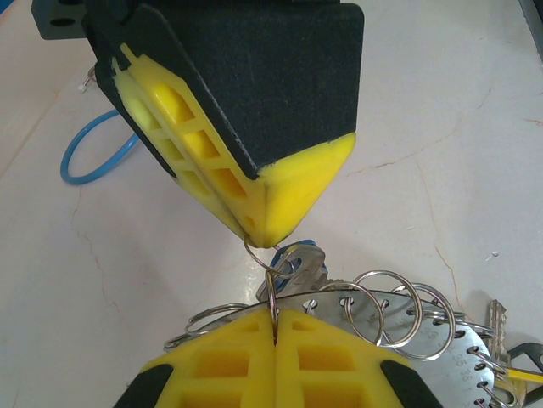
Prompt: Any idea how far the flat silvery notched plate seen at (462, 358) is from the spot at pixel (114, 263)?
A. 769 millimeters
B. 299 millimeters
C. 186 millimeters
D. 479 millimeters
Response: B

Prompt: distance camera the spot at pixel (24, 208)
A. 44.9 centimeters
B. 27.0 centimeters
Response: A

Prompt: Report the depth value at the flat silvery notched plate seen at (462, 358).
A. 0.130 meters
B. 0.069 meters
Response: A

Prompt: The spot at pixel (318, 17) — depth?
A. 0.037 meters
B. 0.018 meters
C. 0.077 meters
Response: C

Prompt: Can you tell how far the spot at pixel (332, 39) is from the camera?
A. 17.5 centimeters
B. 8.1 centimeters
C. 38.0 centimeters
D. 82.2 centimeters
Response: B

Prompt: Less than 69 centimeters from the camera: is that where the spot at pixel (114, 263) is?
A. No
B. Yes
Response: B

